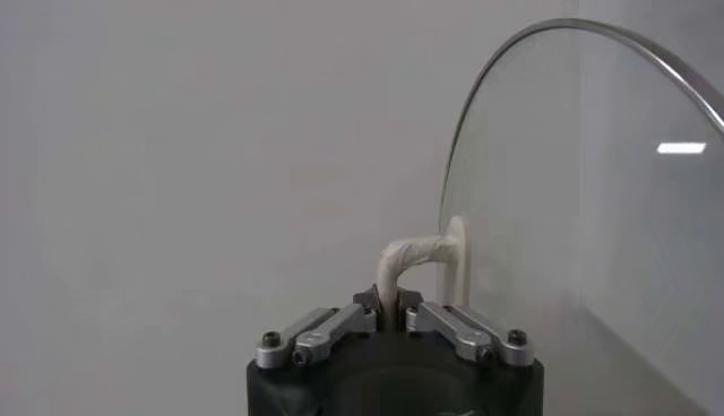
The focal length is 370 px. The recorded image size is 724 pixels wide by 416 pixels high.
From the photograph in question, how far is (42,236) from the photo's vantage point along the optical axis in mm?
592

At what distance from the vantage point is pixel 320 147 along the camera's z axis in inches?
21.73

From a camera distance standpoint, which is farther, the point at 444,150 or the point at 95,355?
the point at 95,355

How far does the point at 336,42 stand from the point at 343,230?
0.893 feet

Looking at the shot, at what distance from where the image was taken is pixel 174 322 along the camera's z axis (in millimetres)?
604

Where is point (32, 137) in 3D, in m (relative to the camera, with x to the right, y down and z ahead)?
(-0.521, -0.114, 0.578)

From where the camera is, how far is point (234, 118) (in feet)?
1.808

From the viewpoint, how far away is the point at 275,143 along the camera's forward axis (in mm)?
554

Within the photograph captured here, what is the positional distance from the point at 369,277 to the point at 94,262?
44.2cm

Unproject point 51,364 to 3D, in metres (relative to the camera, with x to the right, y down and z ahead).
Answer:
(-0.527, 0.261, 0.622)

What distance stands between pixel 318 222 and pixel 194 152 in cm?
21.6

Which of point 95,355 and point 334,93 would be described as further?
point 95,355

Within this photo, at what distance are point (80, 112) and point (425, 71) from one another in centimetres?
52.8

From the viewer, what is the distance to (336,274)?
0.582m

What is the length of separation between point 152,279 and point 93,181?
17.8cm

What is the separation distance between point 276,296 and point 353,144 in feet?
0.881

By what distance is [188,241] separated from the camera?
0.583 meters

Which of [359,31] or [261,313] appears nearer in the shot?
[359,31]

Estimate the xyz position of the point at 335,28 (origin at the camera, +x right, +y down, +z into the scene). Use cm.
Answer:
(-4.0, -25.6, 52.4)

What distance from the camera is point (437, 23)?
0.517 metres

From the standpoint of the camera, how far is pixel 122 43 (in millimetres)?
546
